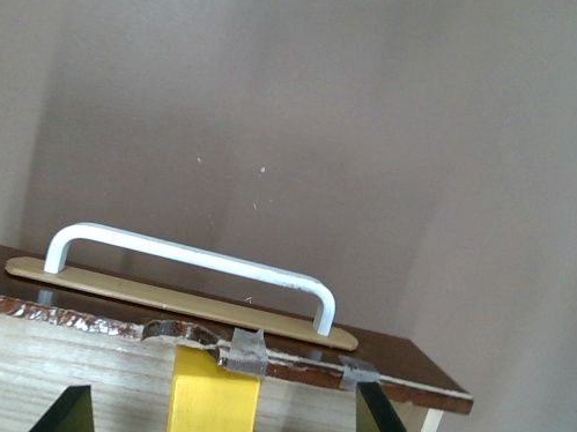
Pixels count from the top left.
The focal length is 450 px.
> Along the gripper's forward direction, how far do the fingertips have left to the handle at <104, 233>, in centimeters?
approximately 9 cm
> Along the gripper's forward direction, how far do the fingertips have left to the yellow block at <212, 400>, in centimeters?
approximately 8 cm
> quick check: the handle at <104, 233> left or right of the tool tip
left
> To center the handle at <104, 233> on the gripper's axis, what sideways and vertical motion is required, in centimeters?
7 cm left, 5 cm up
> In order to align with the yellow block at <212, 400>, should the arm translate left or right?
left
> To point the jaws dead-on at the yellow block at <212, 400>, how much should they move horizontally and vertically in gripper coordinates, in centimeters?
1 cm left, 4 cm down
